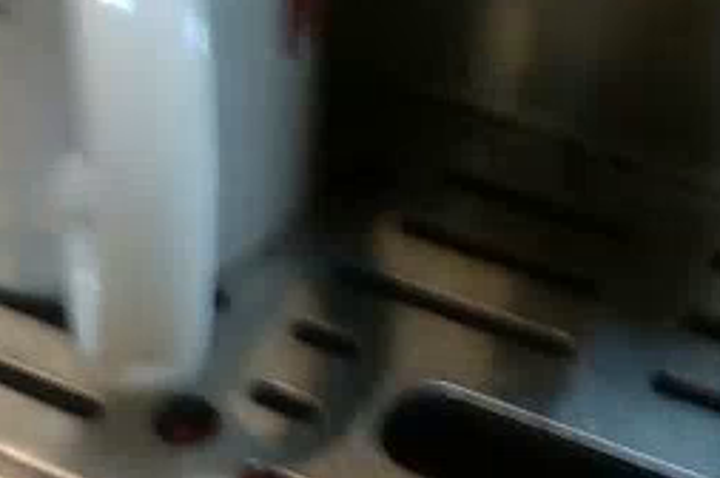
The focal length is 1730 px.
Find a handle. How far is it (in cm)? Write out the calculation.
Position in the image: (138, 197)
Opposite edges: (76, 118), (216, 112)
Size in the image = √((216 − 76)² + (118 − 112)²) = 140 px
True size ≈ 1.8 cm
Distance from the camera = focal length × true size / size in the image = 1730 × 1.8 / 140 = 22.2 cm
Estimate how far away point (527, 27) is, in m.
0.310
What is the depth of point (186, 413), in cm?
27.9
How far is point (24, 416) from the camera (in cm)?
27.8
